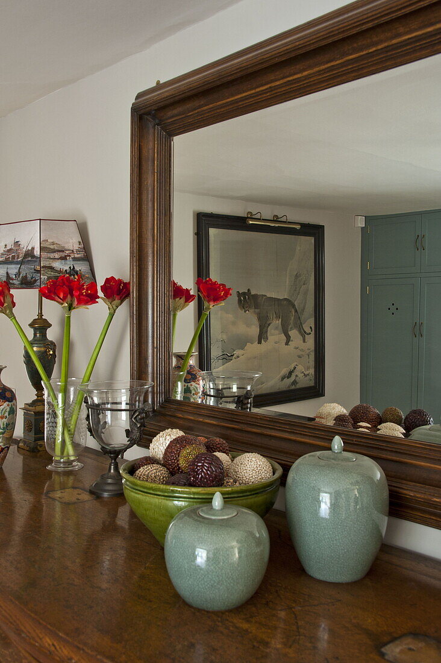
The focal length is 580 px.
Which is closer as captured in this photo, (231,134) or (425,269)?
(425,269)

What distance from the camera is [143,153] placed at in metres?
1.82

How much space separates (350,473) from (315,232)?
0.63 m

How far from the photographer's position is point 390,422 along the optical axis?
1277 millimetres

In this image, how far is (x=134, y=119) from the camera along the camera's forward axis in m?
1.83

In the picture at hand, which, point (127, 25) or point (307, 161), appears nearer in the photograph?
point (307, 161)

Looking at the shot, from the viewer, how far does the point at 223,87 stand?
1558mm

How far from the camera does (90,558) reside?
121 centimetres

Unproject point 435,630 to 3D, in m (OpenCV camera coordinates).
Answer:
(0.34, 0.48, 0.93)

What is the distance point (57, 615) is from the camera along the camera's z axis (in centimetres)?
98

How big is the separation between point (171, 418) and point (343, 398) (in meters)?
0.60

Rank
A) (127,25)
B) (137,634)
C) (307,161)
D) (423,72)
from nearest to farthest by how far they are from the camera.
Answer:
(137,634), (423,72), (307,161), (127,25)

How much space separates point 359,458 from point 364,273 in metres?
0.43

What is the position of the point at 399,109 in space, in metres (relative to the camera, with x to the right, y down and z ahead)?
(0.37, -0.46, 1.21)

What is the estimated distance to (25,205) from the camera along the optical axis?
2.49m

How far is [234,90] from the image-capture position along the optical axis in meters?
1.53

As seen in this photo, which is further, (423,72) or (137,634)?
(423,72)

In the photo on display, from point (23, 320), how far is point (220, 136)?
1.38 meters

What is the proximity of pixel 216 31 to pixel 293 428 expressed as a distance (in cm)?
111

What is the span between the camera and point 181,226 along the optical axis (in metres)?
1.72

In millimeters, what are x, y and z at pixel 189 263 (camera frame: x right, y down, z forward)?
(-91, -198, 1702)

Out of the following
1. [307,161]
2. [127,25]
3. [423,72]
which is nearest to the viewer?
[423,72]

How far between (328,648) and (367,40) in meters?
1.15
